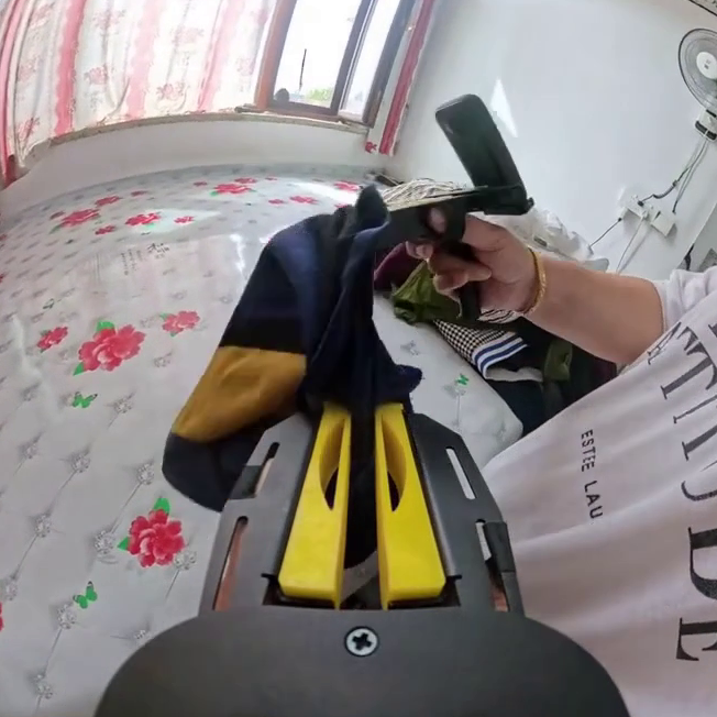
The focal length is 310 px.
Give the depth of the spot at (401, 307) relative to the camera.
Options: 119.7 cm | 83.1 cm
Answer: 83.1 cm
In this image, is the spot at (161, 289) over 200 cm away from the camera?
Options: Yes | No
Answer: No
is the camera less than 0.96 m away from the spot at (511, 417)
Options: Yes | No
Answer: Yes
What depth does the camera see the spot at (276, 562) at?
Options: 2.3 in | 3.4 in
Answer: 2.3 in
